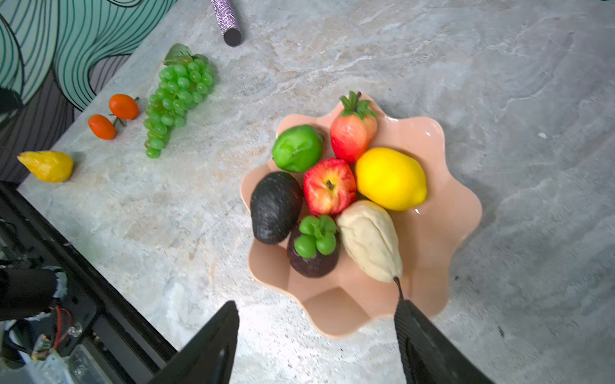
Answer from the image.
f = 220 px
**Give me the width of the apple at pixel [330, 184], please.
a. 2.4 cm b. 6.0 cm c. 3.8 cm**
b. 6.0 cm

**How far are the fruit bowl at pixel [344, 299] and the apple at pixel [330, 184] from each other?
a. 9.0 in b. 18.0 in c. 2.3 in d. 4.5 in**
d. 4.5 in

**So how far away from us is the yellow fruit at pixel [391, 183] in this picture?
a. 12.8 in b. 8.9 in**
b. 8.9 in

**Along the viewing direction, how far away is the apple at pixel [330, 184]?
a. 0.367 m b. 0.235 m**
b. 0.235 m

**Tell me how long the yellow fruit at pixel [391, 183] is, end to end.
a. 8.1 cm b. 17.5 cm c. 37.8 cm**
a. 8.1 cm

